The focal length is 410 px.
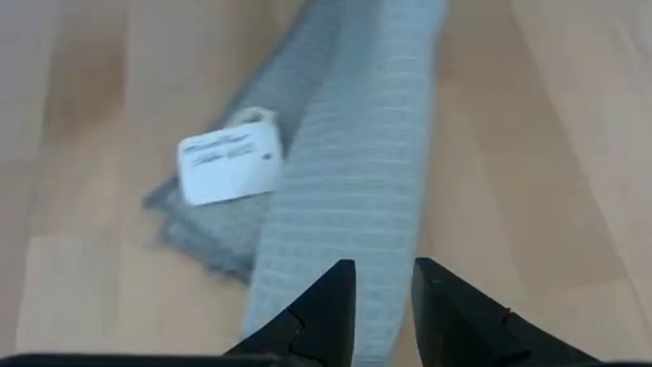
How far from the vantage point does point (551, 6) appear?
24.1cm

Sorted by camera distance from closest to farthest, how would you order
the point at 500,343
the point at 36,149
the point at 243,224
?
the point at 500,343, the point at 243,224, the point at 36,149

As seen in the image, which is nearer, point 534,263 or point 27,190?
point 534,263

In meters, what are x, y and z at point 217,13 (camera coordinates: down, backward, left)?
(-0.106, -0.265, 0.067)

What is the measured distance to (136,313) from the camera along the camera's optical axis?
0.625 feet

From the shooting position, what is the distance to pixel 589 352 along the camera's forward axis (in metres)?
0.16

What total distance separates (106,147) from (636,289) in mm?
272

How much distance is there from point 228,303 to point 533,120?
0.586ft

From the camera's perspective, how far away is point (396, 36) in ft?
0.56

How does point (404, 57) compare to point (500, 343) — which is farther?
point (404, 57)

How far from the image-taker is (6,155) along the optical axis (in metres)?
0.23

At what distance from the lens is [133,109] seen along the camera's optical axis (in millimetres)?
240

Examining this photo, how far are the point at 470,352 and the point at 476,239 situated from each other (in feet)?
0.43

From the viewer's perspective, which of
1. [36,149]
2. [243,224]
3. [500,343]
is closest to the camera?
[500,343]

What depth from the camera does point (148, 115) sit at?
0.24m

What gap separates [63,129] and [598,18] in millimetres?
314

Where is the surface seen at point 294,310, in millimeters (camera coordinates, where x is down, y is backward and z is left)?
(23, -73, 6)

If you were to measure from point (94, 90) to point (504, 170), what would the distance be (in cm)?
23.4

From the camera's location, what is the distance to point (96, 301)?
19.5 centimetres

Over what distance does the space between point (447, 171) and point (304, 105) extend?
0.277 feet

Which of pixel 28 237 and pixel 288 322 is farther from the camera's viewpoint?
pixel 28 237

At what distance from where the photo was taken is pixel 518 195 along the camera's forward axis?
195 millimetres

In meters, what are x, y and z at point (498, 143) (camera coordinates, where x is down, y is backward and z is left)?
(-0.020, -0.208, -0.089)
